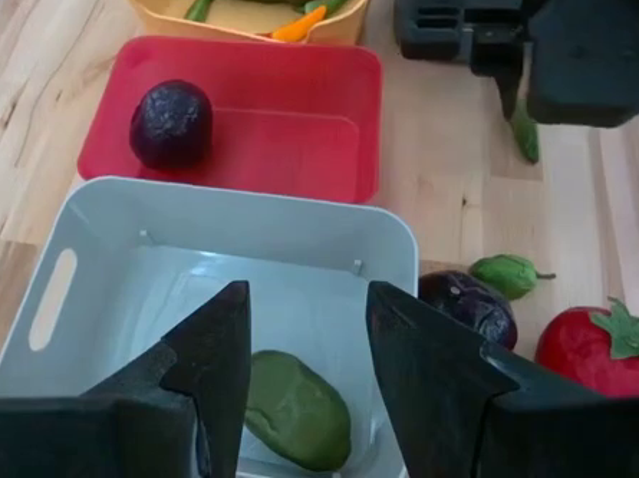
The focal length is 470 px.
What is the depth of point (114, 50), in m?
0.423
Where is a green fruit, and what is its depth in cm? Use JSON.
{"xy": [297, 415], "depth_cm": 23.2}
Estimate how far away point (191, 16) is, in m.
0.417
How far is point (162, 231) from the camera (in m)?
0.310
